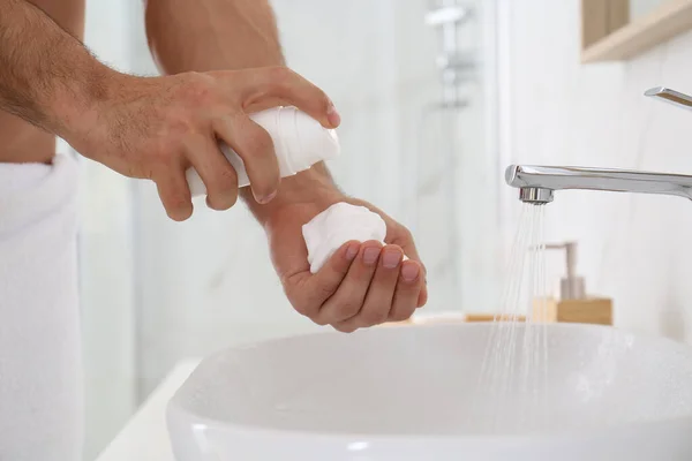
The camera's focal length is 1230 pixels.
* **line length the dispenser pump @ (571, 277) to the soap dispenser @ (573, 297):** 2.0 centimeters
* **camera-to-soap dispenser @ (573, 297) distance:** 117.5 centimeters
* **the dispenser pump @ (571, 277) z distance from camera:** 117.8 centimeters
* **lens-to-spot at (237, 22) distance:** 110.4 centimeters
